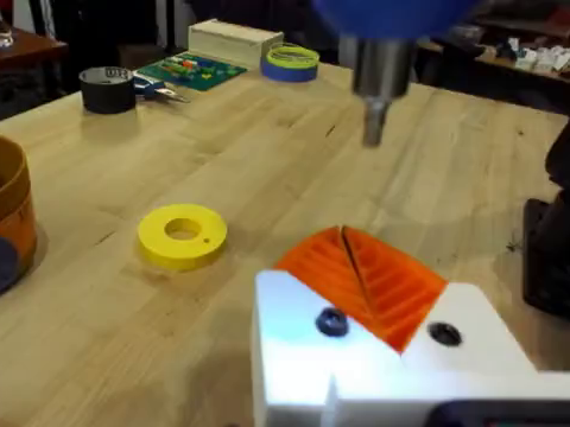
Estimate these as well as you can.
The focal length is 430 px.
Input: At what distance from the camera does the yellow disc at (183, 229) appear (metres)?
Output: 0.450
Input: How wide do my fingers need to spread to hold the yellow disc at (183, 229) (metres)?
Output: 0.083
